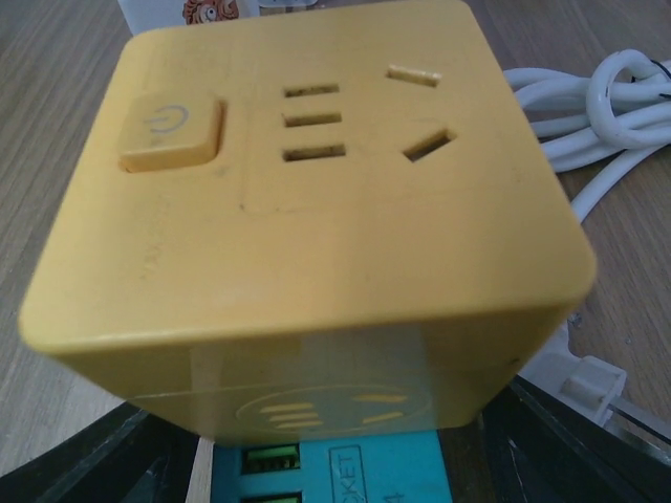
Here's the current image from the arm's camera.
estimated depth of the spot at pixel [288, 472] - 8.3 cm
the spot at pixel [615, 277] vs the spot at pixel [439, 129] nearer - the spot at pixel [439, 129]
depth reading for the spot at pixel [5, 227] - 16.0 cm
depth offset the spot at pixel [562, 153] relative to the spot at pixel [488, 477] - 5.1 cm
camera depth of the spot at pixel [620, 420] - 11.5 cm
